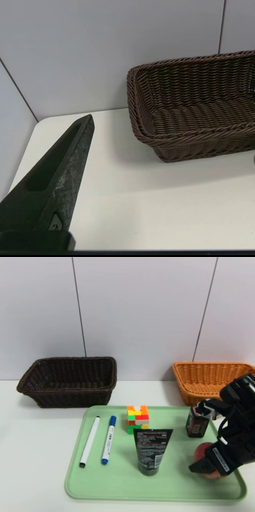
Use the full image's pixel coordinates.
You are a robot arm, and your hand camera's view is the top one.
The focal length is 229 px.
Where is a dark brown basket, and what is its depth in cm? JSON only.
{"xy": [217, 102], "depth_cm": 48.7}
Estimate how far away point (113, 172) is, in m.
0.40
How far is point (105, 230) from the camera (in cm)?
32.7
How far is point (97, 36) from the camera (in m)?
0.40
